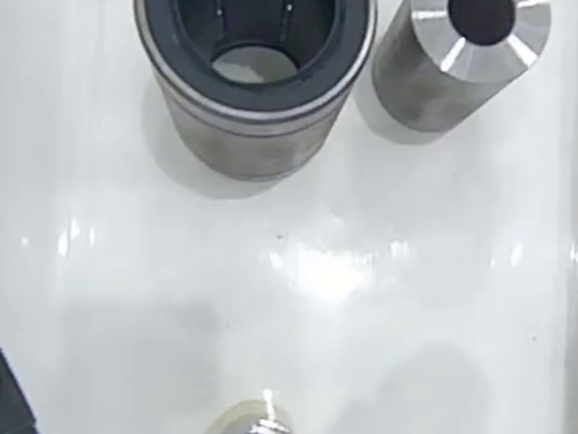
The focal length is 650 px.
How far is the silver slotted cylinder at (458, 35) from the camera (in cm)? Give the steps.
Actual span ≈ 3.6 cm
Edges: (401, 8), (528, 69)
Apparent span = √((528 − 401)² + (69 − 8)²) = 141 px
Distance = focal length × actual span ÷ apparent span = 650 × 3.6 ÷ 141 = 16.6 cm
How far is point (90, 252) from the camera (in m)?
0.198
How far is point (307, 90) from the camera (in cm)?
13.8
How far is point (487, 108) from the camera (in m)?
0.218
